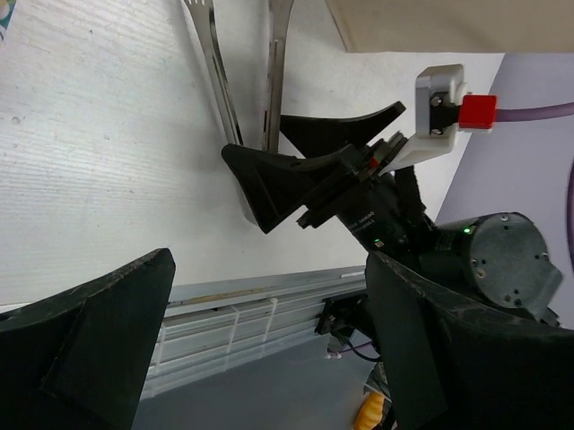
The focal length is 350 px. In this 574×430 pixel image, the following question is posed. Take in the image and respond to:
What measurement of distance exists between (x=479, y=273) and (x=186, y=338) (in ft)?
1.023

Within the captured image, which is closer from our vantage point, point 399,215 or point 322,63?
point 399,215

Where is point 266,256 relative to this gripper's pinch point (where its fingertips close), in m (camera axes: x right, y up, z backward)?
(-0.011, -0.031, -0.286)

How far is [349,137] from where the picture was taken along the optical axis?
0.324 meters

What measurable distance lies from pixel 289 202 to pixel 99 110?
150 millimetres

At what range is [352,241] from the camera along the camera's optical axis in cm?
57.0

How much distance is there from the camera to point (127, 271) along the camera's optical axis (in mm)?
113

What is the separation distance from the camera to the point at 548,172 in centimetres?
70.5

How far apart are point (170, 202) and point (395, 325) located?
0.812 feet

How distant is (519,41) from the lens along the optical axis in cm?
26.0

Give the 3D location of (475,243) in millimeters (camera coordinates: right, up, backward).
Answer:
(115, -15, -205)

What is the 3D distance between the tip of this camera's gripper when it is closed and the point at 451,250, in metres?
0.131

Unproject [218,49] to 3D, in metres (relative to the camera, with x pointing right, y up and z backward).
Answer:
(-0.050, 0.138, -0.286)

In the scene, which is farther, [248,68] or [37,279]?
[248,68]

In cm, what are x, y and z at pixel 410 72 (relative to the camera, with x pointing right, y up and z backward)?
(18.5, 20.8, -49.6)

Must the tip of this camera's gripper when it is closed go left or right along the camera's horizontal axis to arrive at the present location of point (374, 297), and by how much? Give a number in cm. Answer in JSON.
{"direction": "right", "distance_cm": 4.1}

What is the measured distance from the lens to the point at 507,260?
0.677 ft

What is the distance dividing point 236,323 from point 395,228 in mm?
265

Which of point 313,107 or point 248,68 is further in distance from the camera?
point 313,107

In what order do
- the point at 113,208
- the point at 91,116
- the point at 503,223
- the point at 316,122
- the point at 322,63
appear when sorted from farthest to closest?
1. the point at 322,63
2. the point at 316,122
3. the point at 113,208
4. the point at 91,116
5. the point at 503,223

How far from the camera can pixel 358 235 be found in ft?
0.935

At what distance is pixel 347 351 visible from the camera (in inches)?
28.69

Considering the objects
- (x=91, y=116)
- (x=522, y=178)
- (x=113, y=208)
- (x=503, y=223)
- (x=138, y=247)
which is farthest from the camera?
(x=522, y=178)

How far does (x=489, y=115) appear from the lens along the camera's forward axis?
0.207 m

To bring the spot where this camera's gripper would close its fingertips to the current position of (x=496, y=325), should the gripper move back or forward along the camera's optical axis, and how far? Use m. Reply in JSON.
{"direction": "back", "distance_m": 0.081}

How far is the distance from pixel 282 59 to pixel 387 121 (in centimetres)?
11.4

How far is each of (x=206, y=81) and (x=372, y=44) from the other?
179 mm
